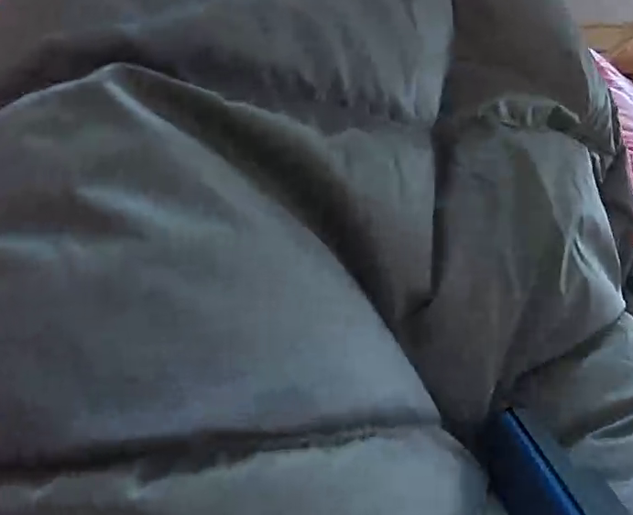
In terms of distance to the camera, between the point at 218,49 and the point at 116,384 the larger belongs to the point at 218,49.
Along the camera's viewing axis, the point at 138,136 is 8 centimeters out.
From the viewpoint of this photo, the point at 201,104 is 9 centimeters away.
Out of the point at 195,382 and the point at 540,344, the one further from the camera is the point at 540,344.
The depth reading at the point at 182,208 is 8 centimeters.
